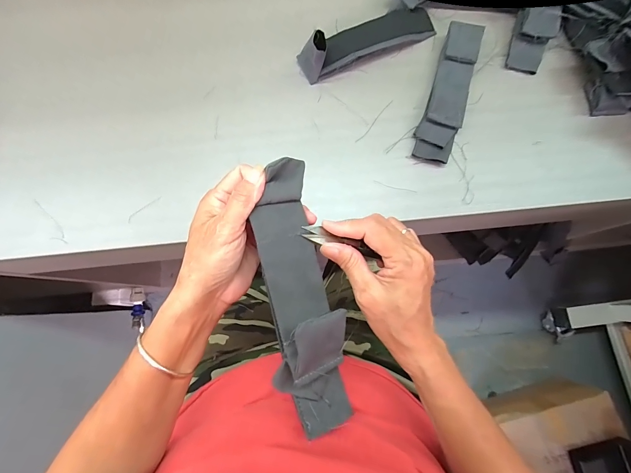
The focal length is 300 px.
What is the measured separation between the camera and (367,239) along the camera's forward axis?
0.232 metres

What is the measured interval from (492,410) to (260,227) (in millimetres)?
1009

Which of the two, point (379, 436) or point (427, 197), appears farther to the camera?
point (427, 197)

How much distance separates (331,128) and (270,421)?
0.340 m

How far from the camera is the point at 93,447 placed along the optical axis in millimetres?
229

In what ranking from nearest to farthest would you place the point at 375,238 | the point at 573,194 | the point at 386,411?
1. the point at 375,238
2. the point at 386,411
3. the point at 573,194

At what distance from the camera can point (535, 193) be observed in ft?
1.208

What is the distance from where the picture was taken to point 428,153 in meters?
0.379

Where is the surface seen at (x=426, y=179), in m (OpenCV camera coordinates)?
(0.141, -0.072, 0.379)

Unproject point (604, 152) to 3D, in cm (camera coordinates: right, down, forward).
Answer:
(37.6, -10.9, 38.9)

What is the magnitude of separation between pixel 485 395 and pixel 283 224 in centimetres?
107.6

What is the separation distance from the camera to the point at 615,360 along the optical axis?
895mm

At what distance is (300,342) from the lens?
214mm

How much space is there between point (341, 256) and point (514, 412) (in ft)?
3.067

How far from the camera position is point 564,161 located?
14.93 inches

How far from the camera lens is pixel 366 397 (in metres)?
0.305

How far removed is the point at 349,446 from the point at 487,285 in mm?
951

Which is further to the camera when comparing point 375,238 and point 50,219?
point 50,219

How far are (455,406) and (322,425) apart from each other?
0.109 metres

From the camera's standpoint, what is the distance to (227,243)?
229 mm

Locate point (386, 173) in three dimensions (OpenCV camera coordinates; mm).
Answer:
(91, -82, 386)

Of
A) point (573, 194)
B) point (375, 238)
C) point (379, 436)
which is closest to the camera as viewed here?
point (375, 238)
